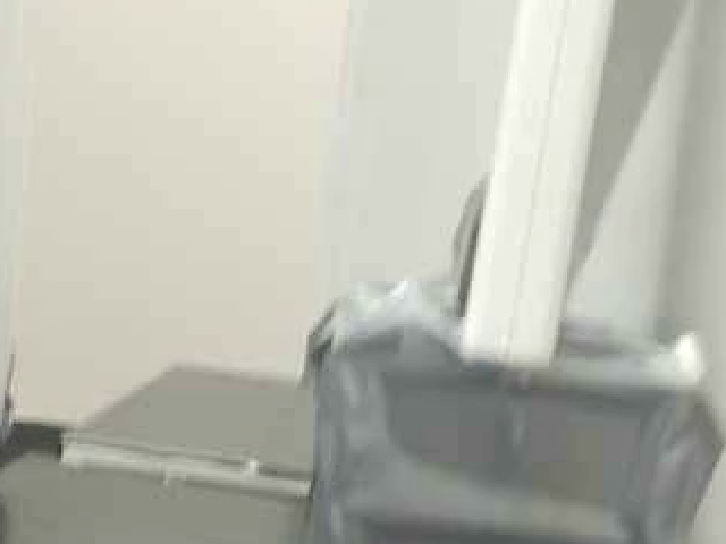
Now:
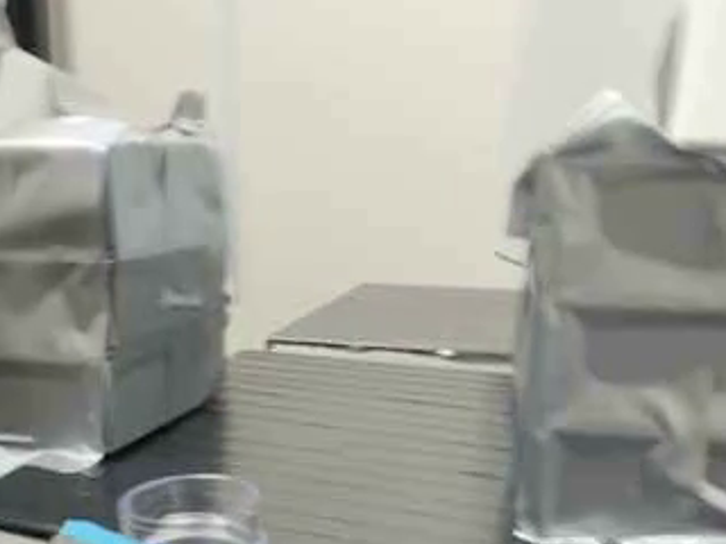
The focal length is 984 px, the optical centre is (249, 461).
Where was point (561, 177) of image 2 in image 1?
[348, 373]
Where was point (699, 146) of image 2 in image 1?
[490, 365]
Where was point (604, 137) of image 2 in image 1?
[394, 338]
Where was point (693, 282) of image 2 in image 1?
[484, 499]
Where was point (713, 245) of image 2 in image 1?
[506, 463]
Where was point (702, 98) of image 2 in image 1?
[498, 310]
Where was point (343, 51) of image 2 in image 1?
[173, 114]
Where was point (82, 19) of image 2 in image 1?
out of view
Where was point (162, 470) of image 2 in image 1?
out of view
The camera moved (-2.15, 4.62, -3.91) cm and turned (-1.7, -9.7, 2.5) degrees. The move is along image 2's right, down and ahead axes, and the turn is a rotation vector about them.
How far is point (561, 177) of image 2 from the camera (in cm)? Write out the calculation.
Same point in image 1: (348, 373)
Lens distortion: small
Without the rotation = (348, 373) rotated by (1.7, 9.7, -2.5) degrees = (517, 332)
Shift in y = 332 − 177 = 155 px
Pixels from centre = 332 − 461 = -129 px
Depth = (focal length × move down − pixels from centre × move ahead) ÷ shift = (984 × 4.62 − (-129) × (-3.91)) ÷ 155 = (4546.08 − 504.39) ÷ 155 = 4041.69 ÷ 155 = 26.1 cm
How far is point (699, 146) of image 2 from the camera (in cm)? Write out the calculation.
Same point in image 1: (490, 365)
Lens distortion: small
Without the rotation = (490, 365) rotated by (1.7, 9.7, -2.5) degrees = (672, 314)
Shift in y = 314 − 146 = 168 px
Pixels from centre = 314 − 461 = -147 px
Depth = (focal length × move down − pixels from centre × move ahead) ÷ shift = (984 × 4.62 − (-147) × (-3.91)) ÷ 168 = (4546.08 − 574.77) ÷ 168 = 3971.31 ÷ 168 = 23.6 cm
